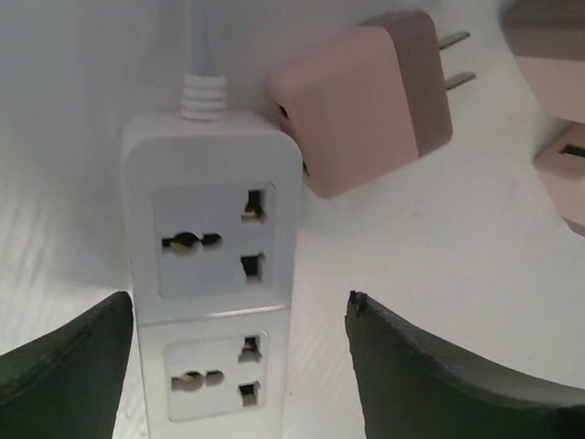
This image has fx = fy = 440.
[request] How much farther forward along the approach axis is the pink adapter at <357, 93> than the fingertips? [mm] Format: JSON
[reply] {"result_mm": 28}
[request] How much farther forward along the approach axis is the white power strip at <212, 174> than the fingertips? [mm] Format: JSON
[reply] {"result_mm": 8}
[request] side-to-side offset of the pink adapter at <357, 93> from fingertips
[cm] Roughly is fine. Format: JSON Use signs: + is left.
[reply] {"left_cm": -3}
